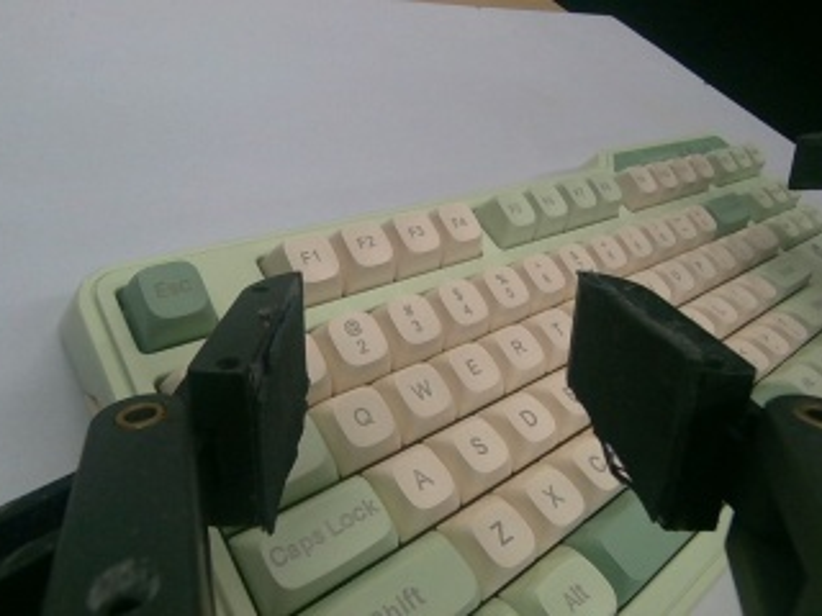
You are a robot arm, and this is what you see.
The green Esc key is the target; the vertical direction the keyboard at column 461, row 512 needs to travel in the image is up.
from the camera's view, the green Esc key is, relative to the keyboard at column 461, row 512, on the left.
